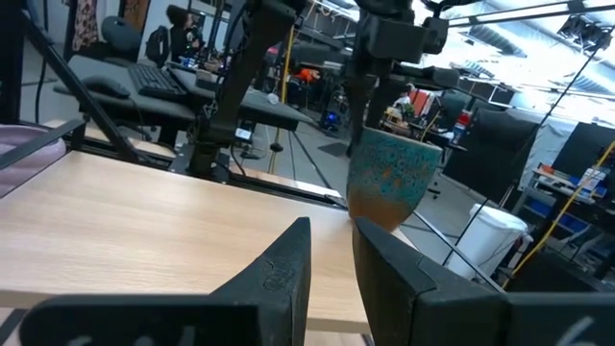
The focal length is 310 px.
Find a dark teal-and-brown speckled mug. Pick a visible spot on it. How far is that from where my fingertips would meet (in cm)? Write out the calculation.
Where the fingertips would meet: at (335, 227), depth ≈ 10.9 cm
Dark teal-and-brown speckled mug: at (390, 183), depth ≈ 34.7 cm
Ahead = object depth - fingertip depth = 34.7 - 10.9 = 23.8 cm
Right of the fingertips ≈ 8.5 cm
Down from the fingertips ≈ -0.9 cm
Distance = √(ahead² + right² + down²) = √(23.8² + 8.5² + (-0.9)²) = 25.3 cm
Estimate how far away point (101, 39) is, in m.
3.031
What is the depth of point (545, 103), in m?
4.169
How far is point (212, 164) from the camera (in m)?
0.713
